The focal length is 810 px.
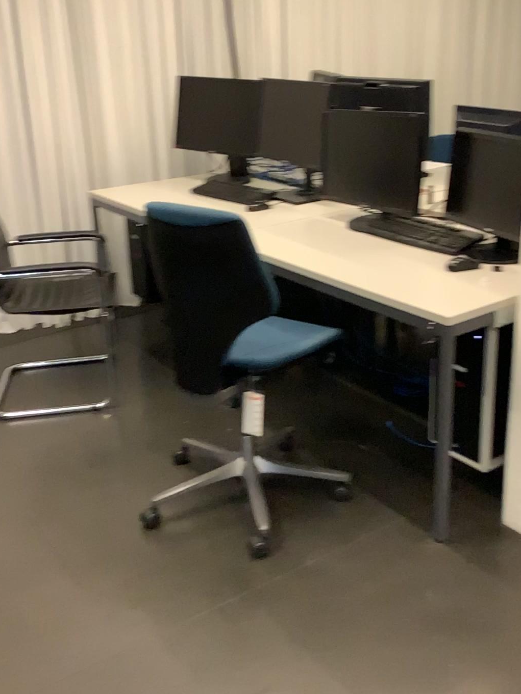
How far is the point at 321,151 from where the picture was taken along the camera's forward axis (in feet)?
11.3

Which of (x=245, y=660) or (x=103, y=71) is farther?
(x=103, y=71)

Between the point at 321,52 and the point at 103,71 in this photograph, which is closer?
the point at 103,71

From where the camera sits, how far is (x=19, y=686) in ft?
6.57

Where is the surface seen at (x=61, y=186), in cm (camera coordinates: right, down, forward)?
(-102, -83, 416)

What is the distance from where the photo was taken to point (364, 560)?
241cm

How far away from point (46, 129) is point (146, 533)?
7.67 ft

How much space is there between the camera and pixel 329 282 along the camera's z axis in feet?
8.60

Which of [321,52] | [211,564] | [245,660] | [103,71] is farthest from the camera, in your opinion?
[321,52]

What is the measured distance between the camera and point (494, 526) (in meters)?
2.55

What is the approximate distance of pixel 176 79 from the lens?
4.27m

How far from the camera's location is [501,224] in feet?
8.76

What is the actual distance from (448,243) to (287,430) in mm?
875

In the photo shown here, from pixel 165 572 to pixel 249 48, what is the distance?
3152 mm

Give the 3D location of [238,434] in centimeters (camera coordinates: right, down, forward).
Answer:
(-9, 33, 309)

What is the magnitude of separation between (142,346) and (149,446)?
3.41 ft

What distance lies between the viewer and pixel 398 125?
2.93m

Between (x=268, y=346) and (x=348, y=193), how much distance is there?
3.47ft

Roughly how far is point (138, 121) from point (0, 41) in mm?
812

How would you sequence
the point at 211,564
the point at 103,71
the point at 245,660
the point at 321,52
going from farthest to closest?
the point at 321,52 > the point at 103,71 > the point at 211,564 > the point at 245,660

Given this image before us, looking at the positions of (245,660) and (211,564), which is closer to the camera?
(245,660)

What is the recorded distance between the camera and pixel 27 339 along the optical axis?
13.8 ft

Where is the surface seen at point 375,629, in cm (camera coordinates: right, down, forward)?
(30, 73, 214)
